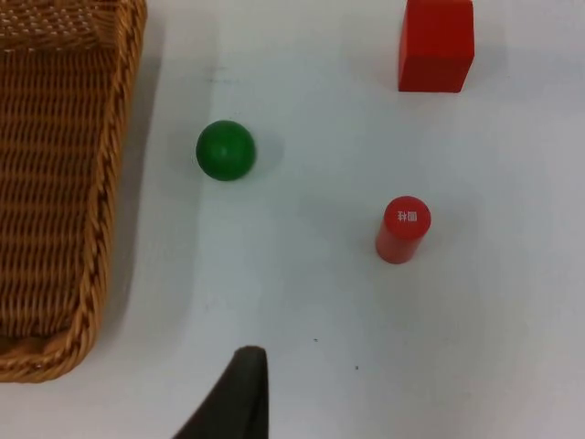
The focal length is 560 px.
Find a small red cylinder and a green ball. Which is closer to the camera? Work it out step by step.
Small red cylinder: at (405, 226), depth ≈ 34.2 cm
Green ball: at (226, 150), depth ≈ 39.6 cm
Depths: 34.2 < 39.6
Closer: small red cylinder
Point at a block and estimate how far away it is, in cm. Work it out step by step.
Location: (437, 41)
Opposite edges: (400, 46), (473, 46)
Span in the image = 473 - 400 = 73 px
True span ≈ 5.2 cm
Distance from the camera = focal length * true span / span in the image = 560 * 5.2 / 73 = 39.9 cm
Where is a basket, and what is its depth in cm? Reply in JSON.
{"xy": [69, 52], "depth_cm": 46.3}
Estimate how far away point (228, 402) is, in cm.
9.1
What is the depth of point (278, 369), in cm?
37.7
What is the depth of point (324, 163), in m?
0.427
